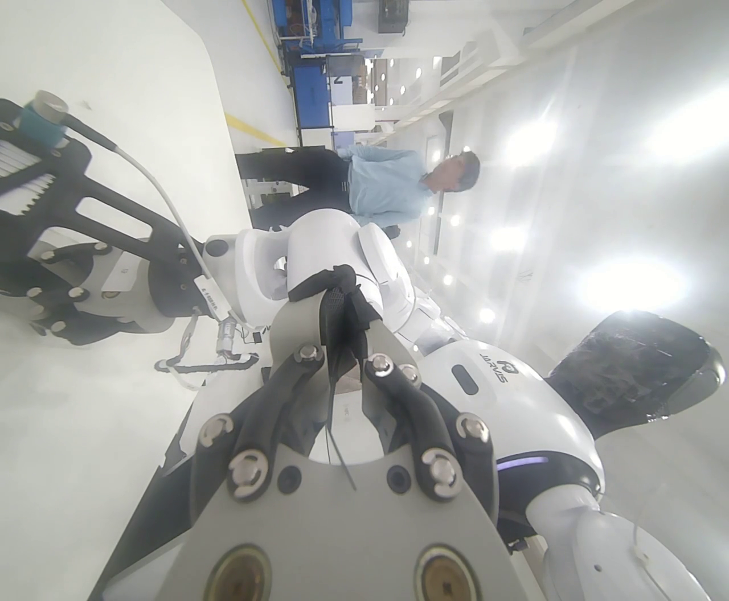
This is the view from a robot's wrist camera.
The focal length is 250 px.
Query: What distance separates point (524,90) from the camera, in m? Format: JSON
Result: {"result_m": 4.135}
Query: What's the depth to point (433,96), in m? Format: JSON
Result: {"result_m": 5.622}
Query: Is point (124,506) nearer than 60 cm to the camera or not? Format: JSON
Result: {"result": true}
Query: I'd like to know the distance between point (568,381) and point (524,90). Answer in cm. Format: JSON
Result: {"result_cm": 561.9}
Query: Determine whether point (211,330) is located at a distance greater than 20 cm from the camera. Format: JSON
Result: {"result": true}
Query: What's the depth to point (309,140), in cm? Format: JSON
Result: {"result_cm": 596.8}
